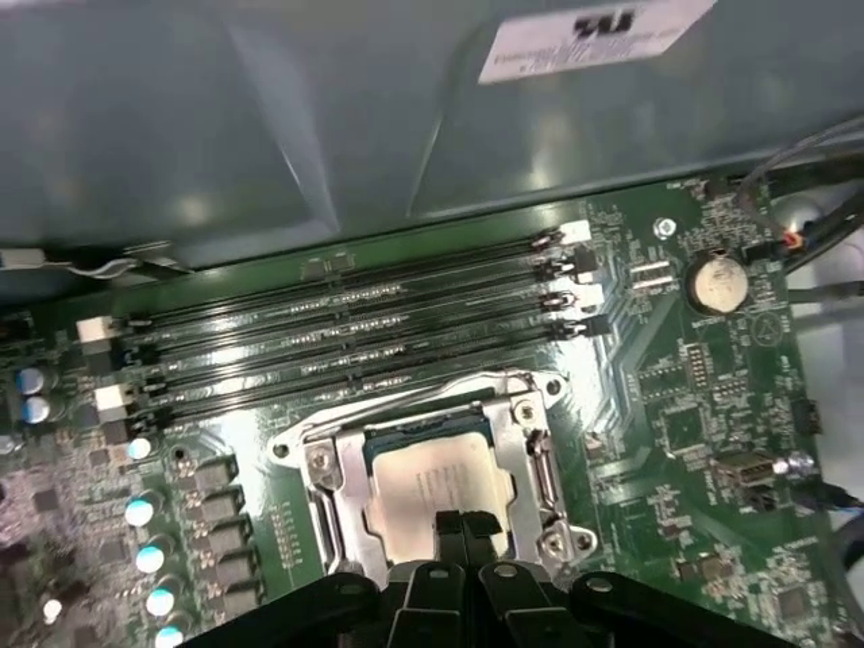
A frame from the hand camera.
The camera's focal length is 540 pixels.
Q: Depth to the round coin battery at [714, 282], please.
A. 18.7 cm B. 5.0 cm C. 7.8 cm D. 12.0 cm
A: A. 18.7 cm
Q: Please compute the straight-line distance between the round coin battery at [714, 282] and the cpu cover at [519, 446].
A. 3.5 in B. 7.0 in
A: A. 3.5 in
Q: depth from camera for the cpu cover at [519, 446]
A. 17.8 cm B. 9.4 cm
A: A. 17.8 cm
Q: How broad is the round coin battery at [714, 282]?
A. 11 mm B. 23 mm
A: B. 23 mm
